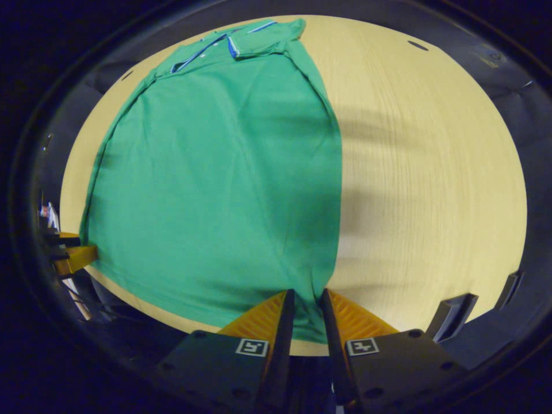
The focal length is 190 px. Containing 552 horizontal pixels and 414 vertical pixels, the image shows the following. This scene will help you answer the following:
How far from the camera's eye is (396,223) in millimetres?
119

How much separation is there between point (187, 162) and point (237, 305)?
0.480 ft

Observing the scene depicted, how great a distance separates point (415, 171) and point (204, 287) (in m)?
0.214

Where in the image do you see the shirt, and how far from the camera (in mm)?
(218, 190), 142 mm

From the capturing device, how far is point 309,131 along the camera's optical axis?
0.134 m

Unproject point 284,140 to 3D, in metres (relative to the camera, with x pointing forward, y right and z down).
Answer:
(0.137, 0.005, -0.059)

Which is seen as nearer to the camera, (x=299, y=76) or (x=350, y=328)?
(x=350, y=328)

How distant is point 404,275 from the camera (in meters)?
0.113

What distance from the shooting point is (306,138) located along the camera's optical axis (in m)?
0.134

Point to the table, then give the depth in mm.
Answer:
(430, 184), 116 mm

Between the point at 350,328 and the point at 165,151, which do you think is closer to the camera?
the point at 350,328

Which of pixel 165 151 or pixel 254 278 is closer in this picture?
pixel 254 278

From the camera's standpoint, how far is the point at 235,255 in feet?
0.452

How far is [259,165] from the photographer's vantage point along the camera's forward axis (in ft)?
0.450

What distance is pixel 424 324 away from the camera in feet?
0.336

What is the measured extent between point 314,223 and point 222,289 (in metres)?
0.099

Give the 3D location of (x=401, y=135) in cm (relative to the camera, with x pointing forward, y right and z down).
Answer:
(12.4, 10.7, -7.3)

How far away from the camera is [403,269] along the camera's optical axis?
0.375ft

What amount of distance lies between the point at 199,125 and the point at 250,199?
10.1 cm
